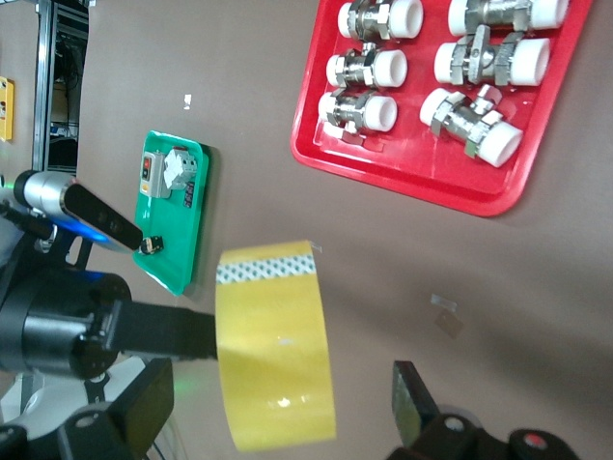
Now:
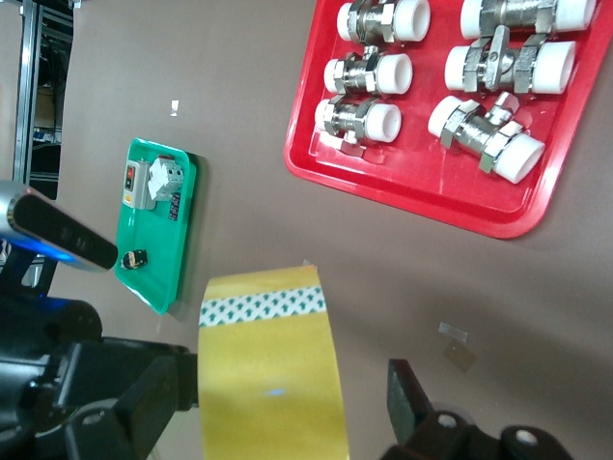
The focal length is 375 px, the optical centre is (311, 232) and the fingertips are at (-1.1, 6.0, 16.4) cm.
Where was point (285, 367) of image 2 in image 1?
[283, 314]
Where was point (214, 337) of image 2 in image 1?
[228, 292]
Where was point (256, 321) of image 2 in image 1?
[260, 279]
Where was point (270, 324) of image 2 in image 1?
[271, 282]
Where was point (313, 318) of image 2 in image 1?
[305, 278]
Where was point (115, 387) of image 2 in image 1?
[148, 341]
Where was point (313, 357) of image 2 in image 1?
[304, 306]
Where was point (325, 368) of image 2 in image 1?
[314, 317]
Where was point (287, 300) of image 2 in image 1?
[285, 264]
